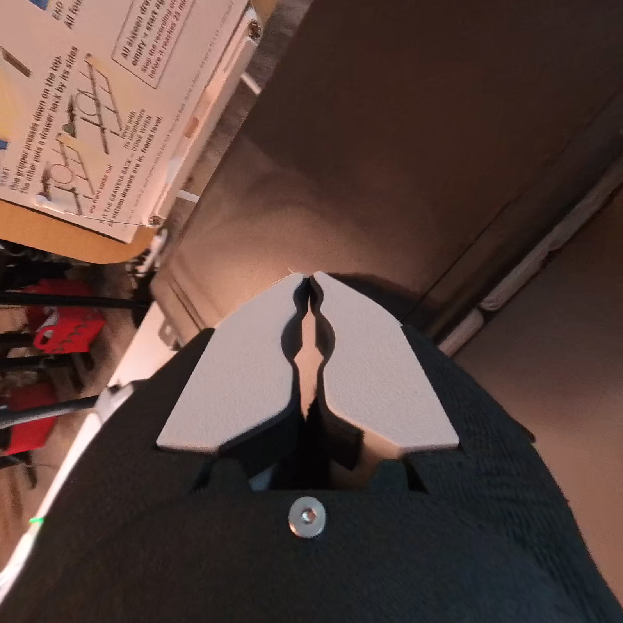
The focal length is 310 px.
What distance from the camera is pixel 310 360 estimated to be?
0.145 metres

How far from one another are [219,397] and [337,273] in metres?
0.083

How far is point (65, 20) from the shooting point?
211mm

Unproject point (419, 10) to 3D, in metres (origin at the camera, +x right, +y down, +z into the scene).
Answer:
(0.045, -0.126, 0.127)

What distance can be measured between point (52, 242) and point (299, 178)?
0.276 metres

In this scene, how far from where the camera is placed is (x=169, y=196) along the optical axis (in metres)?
0.300

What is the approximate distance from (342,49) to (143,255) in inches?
74.30

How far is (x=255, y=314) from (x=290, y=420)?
40mm

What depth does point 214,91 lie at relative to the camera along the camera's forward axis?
0.274 m

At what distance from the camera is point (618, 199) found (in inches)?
9.95

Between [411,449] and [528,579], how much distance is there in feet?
0.077

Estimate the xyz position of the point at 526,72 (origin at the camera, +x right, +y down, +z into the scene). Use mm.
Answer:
(75, -83, 106)

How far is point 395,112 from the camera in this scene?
130mm

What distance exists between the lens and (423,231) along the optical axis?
0.122m

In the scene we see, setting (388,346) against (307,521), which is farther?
(388,346)

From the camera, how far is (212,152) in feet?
2.155

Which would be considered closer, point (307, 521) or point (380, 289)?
point (307, 521)

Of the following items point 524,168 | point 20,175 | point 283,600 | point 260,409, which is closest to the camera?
point 283,600

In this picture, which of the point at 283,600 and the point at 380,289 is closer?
the point at 283,600

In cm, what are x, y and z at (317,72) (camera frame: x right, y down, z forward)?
(0.3, -12.0, 15.3)

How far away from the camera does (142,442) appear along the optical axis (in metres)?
0.065

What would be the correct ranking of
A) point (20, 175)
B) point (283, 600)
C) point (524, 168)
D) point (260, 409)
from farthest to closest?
point (20, 175) → point (524, 168) → point (260, 409) → point (283, 600)
